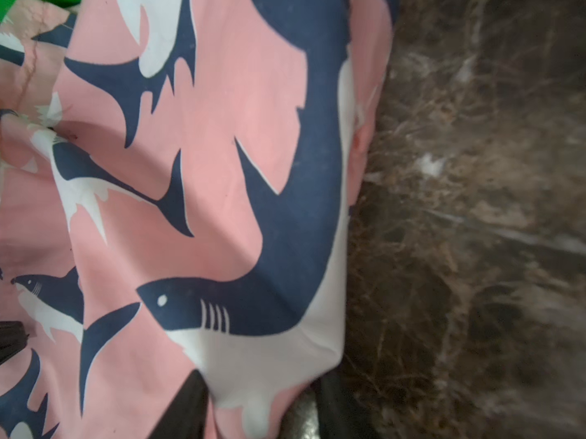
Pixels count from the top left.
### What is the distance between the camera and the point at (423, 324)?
Its depth is about 4.1in.

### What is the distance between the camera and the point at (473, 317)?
Its depth is about 3.9in.

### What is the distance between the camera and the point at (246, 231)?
Its depth is about 4.1in.

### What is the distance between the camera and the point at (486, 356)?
Its depth is about 3.8in.

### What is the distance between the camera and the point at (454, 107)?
Its depth is about 4.3in.

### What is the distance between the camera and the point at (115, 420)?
Its depth is about 4.7in.

